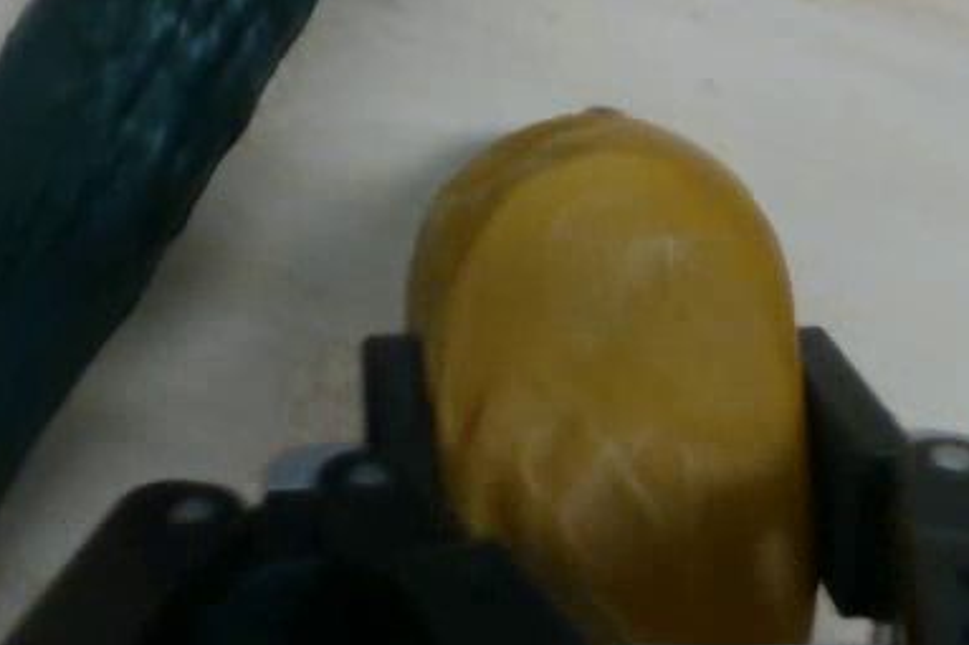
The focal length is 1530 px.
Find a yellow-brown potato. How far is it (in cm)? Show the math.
Pixel: (598, 276)
Edges: (433, 398), (797, 368)
Size in pixels = √((797 - 433)² + (398 - 368)²) = 365 px
Real size ≈ 4.0 cm
Depth = focal length × real size / size in pixels = 1530 × 4.0 / 365 = 16.8 cm
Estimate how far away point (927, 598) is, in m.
0.115
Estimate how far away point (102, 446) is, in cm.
22.9
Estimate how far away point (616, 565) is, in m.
0.157
